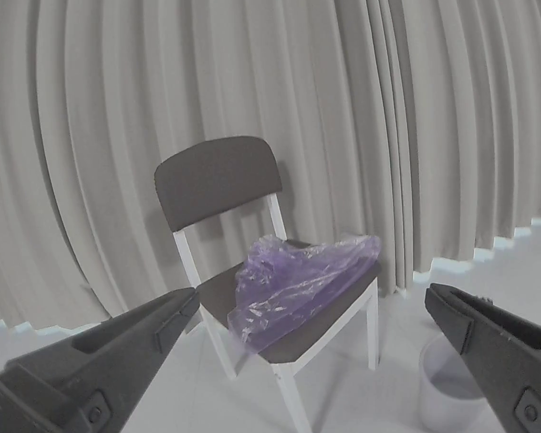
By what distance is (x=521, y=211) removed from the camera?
104.3 cm

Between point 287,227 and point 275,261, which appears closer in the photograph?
point 275,261

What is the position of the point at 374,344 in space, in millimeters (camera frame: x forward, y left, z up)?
(710, -313, -418)

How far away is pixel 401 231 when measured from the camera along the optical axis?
0.948 m

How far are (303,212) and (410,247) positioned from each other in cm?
50.9

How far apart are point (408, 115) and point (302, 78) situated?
493 mm

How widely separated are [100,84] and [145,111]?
0.233 meters

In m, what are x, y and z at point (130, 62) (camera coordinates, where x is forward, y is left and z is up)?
(0.751, 0.549, 0.545)

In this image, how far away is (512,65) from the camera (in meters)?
0.763

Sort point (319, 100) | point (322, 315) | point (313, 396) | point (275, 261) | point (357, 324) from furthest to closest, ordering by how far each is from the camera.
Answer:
point (357, 324) → point (319, 100) → point (313, 396) → point (275, 261) → point (322, 315)

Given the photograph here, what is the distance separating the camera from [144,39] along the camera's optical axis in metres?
0.753

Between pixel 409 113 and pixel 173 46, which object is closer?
pixel 173 46

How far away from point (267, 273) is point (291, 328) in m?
0.186

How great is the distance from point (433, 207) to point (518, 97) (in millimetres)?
845

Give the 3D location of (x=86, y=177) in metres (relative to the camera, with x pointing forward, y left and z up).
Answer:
(0.828, 0.708, 0.119)

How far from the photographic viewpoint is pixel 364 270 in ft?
1.900

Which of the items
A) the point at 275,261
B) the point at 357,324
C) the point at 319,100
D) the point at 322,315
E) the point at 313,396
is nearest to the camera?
the point at 322,315

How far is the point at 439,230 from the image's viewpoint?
1.088 m

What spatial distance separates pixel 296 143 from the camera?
2.766ft

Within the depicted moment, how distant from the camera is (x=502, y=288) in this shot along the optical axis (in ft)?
2.714

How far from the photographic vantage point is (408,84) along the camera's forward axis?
0.837 meters

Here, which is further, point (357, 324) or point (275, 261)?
point (357, 324)

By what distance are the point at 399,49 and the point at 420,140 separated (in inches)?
16.15
